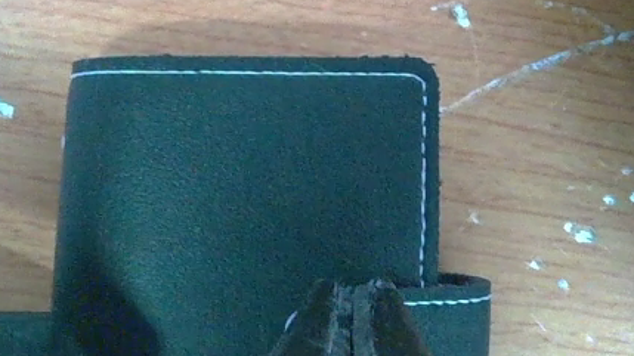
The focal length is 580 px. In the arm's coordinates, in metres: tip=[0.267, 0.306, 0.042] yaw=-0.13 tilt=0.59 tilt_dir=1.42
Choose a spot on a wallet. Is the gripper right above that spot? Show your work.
Wallet: at (229, 183)
Going straight down, the gripper lands at: (357, 271)
Error right in the image: about -0.023 m
Error up in the image: about 0.020 m
Image right, in the arm's axes = (cos(yaw), sin(yaw)) = (cos(-0.13), sin(-0.13)) = (0.992, -0.130)
Image up, in the arm's axes = (-sin(yaw), cos(yaw)) = (0.130, 0.992)
Move = error right * image right + error up * image up = -0.023 * (0.992, -0.130) + 0.020 * (0.130, 0.992) = (-0.020, 0.023) m
New position = tip + move = (0.267, 0.306) + (-0.020, 0.023) = (0.247, 0.329) m
Length of the move = sqrt((-0.020)^2 + 0.023^2) = 0.030 m
Lined up (within 0.02 m)? 0.030 >= 0.02, so no
